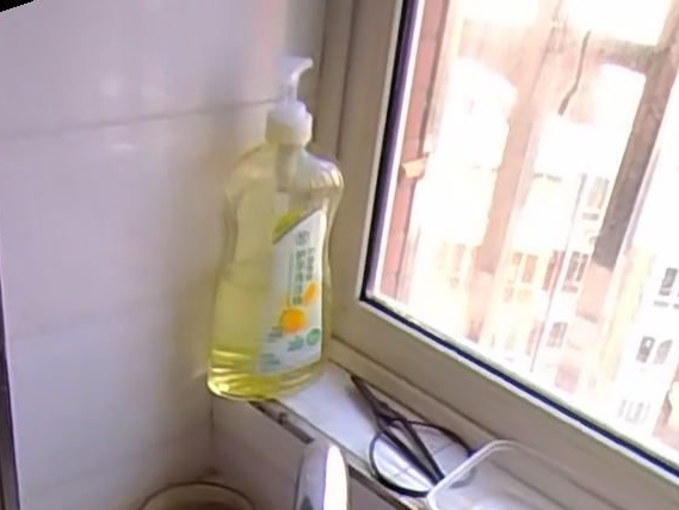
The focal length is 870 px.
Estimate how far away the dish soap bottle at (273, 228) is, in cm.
73.6
